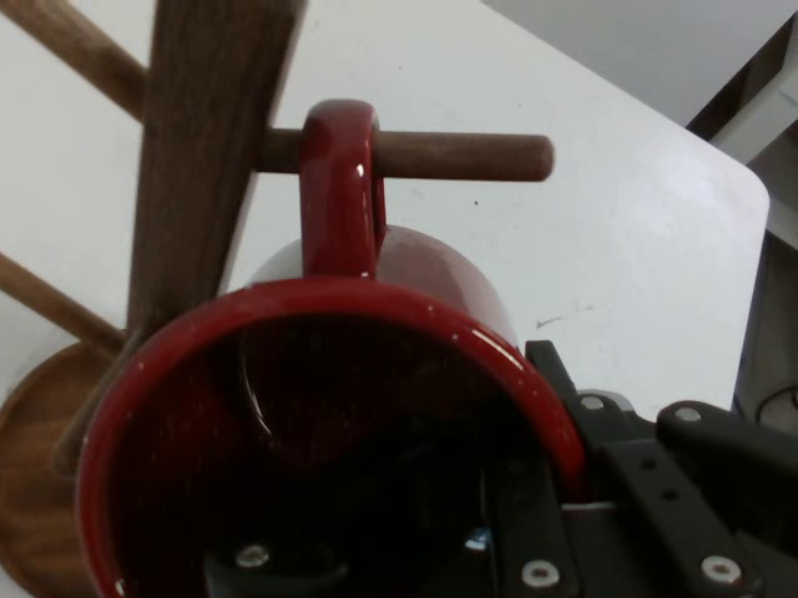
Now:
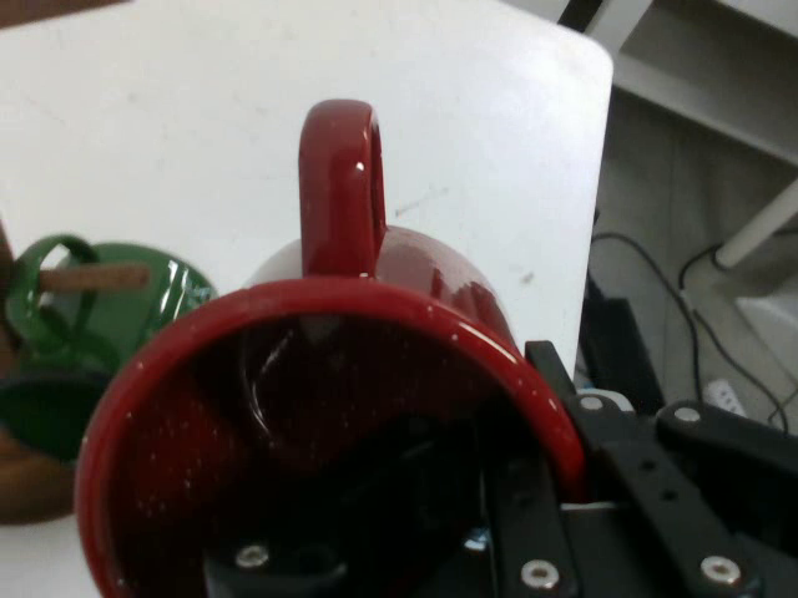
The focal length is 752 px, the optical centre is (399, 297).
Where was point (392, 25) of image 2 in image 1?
[553, 124]
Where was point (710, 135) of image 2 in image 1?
out of view
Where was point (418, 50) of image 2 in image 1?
[577, 154]
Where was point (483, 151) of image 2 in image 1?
[633, 270]
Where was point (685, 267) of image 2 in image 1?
[769, 400]
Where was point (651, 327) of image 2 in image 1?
hidden
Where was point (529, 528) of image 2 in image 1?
on the gripper
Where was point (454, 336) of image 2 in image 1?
moved
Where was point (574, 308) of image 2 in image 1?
hidden
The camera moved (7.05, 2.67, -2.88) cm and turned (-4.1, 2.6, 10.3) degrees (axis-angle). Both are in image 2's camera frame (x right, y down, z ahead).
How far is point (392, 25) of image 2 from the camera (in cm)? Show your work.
Match in image 1: (553, 124)
Lens distortion: small
With the camera's turn undone = (553, 124) rotated by (4.1, -2.6, -10.3) degrees = (482, 46)
Shift in x = 482 − 392 = 90 px
Pixels from centre = 482 − 399 = 83 px
Depth = (focal length × move right − pixels from centre × move ahead) / shift = (752 × 7.05 − 83 × (-2.88)) / 90 = (5301.6 − (-239.04)) / 90 = 5540.64 / 90 = 61.6 cm
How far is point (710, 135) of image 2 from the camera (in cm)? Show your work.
Match in image 1: out of view, so can't triangulate
Estimated depth ≈ 153.3 cm
